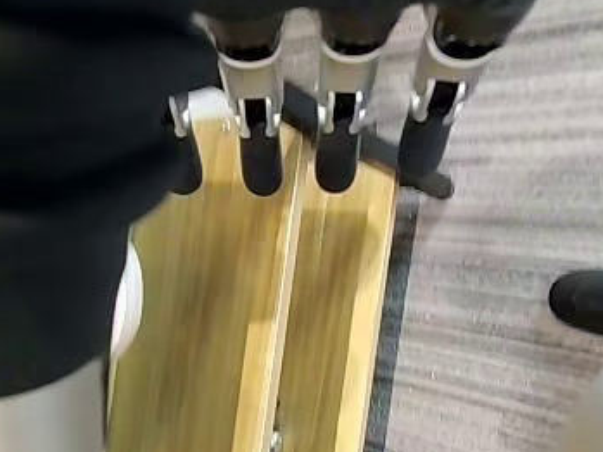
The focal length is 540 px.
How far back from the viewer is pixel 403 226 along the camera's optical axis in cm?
67.6

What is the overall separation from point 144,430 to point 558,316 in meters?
0.421

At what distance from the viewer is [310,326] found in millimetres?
589

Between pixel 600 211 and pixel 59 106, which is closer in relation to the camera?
pixel 59 106

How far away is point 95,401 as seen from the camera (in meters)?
0.065

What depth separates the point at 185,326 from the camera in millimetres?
460

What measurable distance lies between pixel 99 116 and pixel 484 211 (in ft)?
2.033

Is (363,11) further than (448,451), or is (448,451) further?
(448,451)

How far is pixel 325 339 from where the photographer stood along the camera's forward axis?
0.584 m

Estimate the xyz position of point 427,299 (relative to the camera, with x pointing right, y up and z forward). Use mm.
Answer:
(145, -87, 646)

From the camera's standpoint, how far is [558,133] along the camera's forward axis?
60.6 centimetres

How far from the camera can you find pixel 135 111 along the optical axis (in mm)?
54

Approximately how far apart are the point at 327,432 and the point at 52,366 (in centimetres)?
56.0

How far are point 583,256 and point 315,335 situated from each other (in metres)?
0.274

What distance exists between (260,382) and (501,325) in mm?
306

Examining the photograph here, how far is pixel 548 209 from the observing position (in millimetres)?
599

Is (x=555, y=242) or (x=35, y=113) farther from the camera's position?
(x=555, y=242)

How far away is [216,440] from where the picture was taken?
426 mm

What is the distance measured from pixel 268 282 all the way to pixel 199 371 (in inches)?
4.00

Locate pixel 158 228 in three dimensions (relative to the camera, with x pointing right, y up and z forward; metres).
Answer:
(-0.131, -0.002, 0.489)

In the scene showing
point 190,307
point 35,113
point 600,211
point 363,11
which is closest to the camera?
point 35,113

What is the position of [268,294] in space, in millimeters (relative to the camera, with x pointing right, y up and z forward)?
(-26, -54, 427)

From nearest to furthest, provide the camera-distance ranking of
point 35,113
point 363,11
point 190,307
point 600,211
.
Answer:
point 35,113 → point 363,11 → point 190,307 → point 600,211
